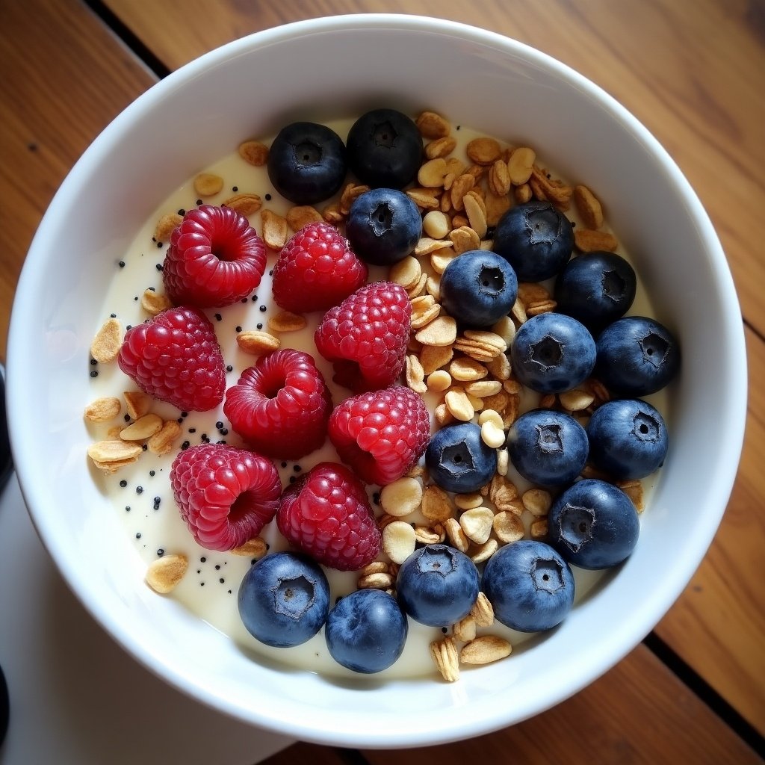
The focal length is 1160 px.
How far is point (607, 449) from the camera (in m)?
0.222
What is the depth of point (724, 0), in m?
0.248
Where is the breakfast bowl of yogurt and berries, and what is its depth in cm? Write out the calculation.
Position in the image: (377, 379)
Endpoints: (19, 293), (736, 465)
Span in the image = sqrt((736 - 19)^2 + (465 - 293)^2) = 737 px
Real span: about 14.2 cm
Distance from the camera = focal length * real span / span in the image = 1160 * 14.2 / 737 = 22.4 cm
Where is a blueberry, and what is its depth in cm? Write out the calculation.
Position in the image: (284, 599)
Endpoints: (265, 643), (302, 555)
Span in the image = sqrt((302 - 265)^2 + (643 - 555)^2) = 95 px
Real span: about 1.8 cm
Distance from the camera = focal length * real span / span in the image = 1160 * 1.8 / 95 = 22.0 cm
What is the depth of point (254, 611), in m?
0.215
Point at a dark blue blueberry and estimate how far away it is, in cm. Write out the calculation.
Position in the image: (529, 586)
Endpoints: (498, 550), (559, 623)
Span in the image = sqrt((559 - 498)^2 + (623 - 550)^2) = 95 px
Real span: about 1.8 cm
Distance from the camera = focal length * real span / span in the image = 1160 * 1.8 / 95 = 22.0 cm
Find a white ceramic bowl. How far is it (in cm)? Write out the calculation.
Position in the image: (350, 90)
Endpoints: (34, 250), (736, 465)
Span in the image = sqrt((736 - 34)^2 + (465 - 250)^2) = 734 px
Real span: about 13.7 cm
Distance from the camera = focal length * real span / span in the image = 1160 * 13.7 / 734 = 21.7 cm
